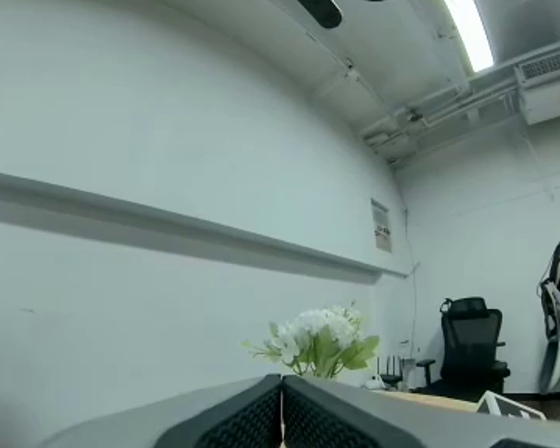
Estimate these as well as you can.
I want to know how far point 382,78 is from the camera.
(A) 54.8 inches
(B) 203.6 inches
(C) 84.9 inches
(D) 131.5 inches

(C) 84.9 inches

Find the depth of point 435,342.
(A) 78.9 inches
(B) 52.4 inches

(A) 78.9 inches

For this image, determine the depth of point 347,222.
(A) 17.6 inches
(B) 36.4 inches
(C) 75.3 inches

(C) 75.3 inches

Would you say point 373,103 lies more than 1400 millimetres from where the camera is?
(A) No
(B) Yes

(B) Yes

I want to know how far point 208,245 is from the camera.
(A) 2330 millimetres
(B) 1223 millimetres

(B) 1223 millimetres

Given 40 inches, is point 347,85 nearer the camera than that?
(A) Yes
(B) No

(B) No

